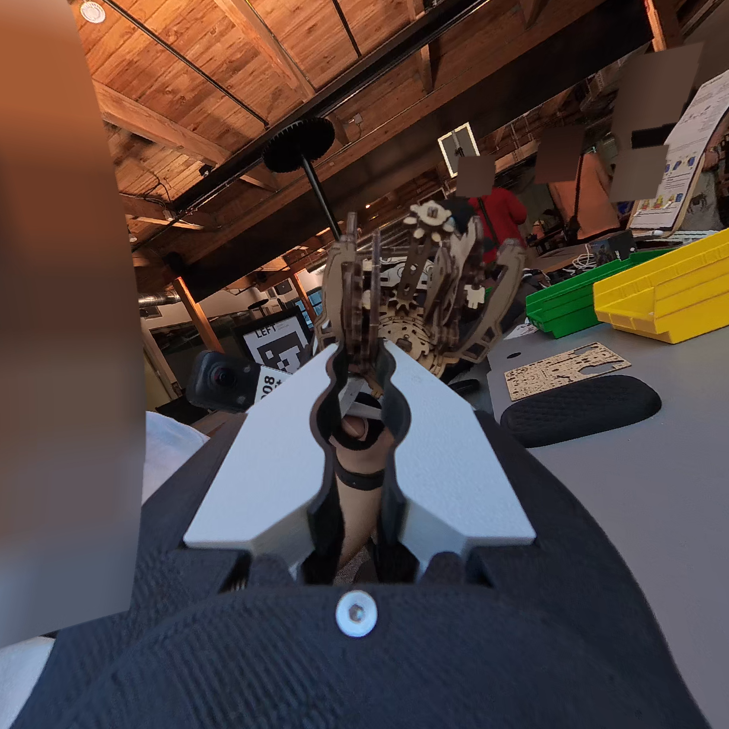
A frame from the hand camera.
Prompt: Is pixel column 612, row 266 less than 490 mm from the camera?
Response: No

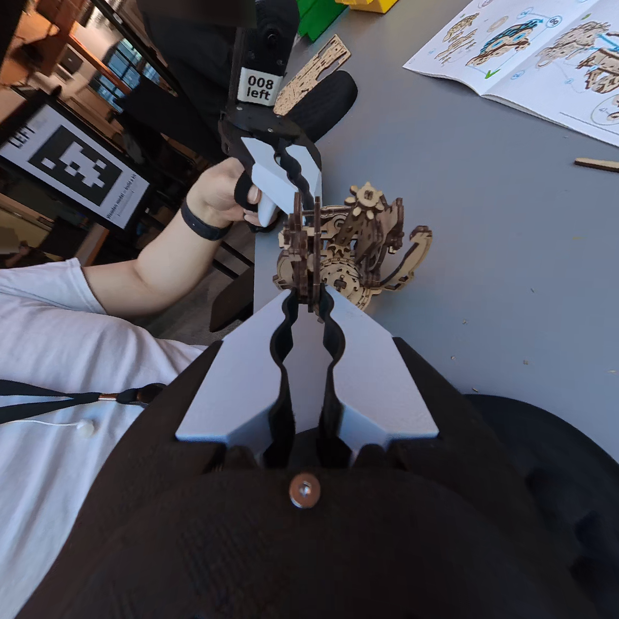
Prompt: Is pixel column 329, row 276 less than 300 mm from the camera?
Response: Yes

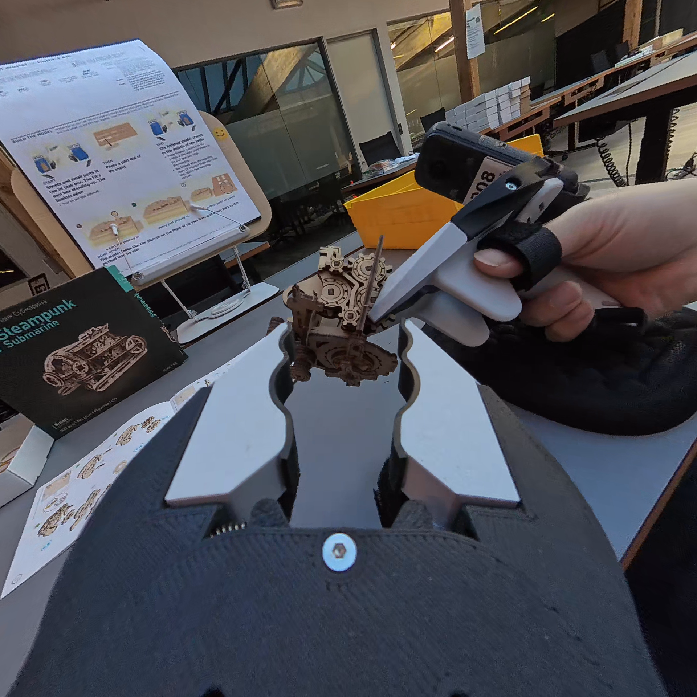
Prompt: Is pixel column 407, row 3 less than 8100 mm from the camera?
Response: Yes

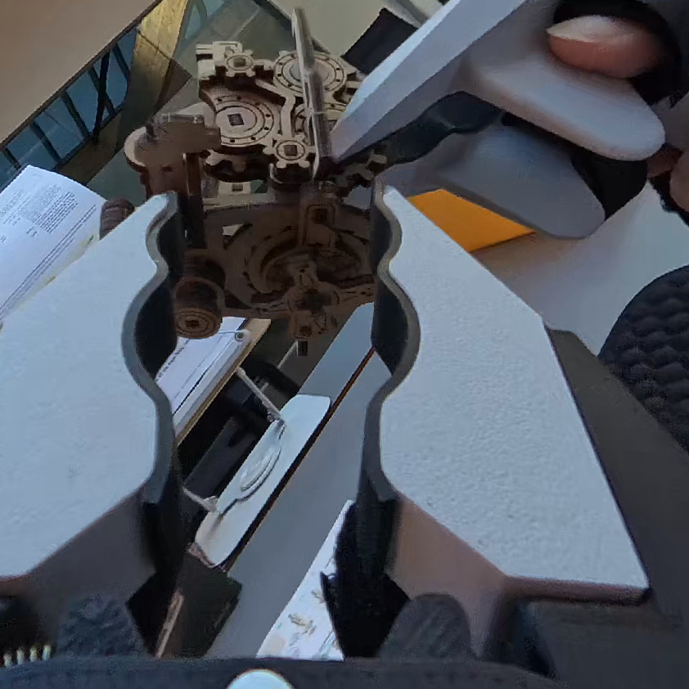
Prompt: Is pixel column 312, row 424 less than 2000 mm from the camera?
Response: Yes

